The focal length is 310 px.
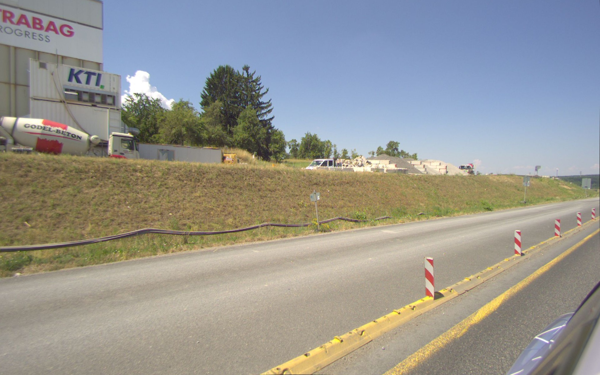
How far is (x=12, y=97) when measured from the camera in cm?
2590

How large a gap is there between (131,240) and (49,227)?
2087mm

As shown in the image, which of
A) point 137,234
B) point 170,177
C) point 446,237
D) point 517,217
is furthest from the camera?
point 517,217

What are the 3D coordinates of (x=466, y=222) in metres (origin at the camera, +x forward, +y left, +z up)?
(12.92, -7.09, -1.55)

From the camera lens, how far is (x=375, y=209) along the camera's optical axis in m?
17.5

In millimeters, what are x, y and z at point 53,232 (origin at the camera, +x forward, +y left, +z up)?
(8360, 6541, -1252)

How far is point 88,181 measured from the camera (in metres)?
10.5

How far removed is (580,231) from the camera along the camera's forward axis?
33.7ft

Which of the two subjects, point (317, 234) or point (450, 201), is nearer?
point (317, 234)

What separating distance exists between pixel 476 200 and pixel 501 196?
326 inches

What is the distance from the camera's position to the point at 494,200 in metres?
26.5

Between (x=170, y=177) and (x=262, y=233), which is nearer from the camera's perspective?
(x=262, y=233)

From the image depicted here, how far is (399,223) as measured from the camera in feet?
42.4

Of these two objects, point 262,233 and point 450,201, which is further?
point 450,201

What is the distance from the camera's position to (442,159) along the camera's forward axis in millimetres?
67994

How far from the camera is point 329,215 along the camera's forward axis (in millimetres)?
15084

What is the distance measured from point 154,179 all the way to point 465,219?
13530 millimetres

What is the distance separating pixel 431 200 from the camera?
901 inches

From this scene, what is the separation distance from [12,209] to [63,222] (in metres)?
1.28

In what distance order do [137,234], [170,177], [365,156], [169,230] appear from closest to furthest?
1. [137,234]
2. [169,230]
3. [170,177]
4. [365,156]

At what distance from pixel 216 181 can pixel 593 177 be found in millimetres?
78204

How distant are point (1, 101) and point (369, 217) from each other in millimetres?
30773

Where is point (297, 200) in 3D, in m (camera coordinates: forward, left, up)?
(15.14, -0.05, -0.79)
